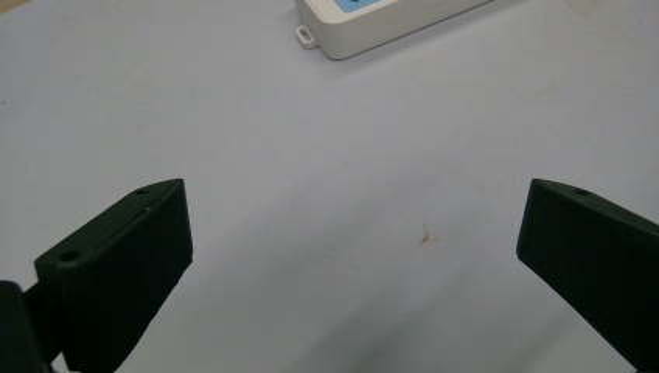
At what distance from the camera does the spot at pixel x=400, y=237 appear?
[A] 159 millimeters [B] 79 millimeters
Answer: A
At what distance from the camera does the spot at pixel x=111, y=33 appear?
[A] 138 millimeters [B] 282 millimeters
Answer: B
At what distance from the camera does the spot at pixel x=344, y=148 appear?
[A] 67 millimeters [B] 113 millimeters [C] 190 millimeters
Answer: C
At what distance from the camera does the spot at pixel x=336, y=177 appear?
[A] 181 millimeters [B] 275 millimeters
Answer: A
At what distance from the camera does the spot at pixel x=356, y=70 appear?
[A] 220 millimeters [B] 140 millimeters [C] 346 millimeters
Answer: A
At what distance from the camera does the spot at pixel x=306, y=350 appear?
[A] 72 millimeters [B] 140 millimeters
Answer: B
